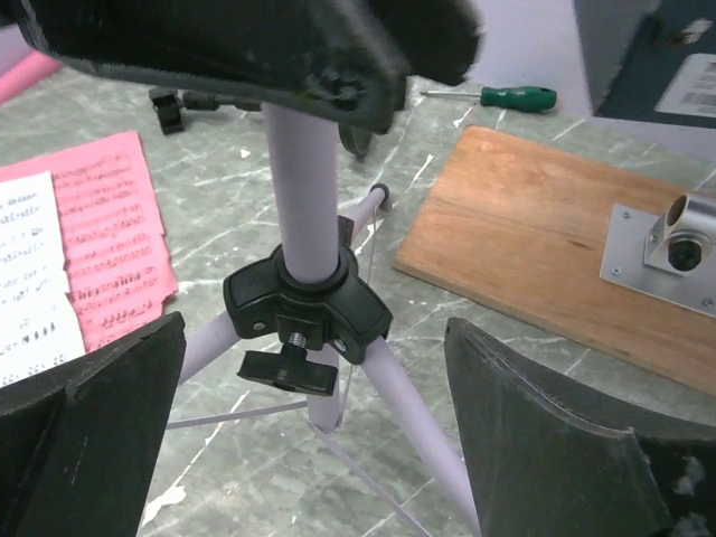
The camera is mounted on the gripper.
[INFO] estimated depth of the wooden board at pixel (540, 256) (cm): 45
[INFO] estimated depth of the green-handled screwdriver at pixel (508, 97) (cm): 59
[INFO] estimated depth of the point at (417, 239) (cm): 46
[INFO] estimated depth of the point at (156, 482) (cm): 34
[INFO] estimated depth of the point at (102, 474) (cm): 9
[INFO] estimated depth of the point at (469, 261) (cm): 45
